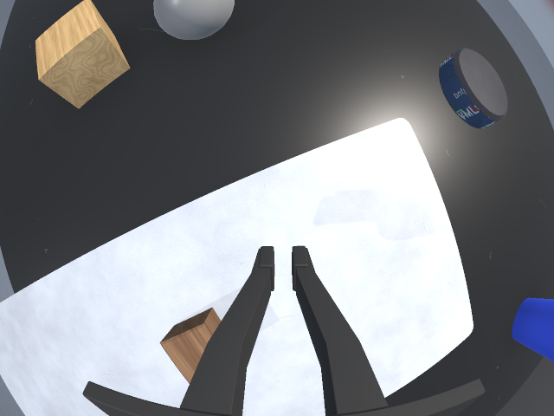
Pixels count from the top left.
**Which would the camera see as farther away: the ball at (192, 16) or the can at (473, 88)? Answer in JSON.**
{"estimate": "can"}

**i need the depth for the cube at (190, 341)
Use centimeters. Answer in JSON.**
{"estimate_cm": 13}

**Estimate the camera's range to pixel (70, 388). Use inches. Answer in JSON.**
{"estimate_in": 6}

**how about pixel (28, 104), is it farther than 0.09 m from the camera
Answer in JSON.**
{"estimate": true}

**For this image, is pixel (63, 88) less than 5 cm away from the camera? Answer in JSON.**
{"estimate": false}

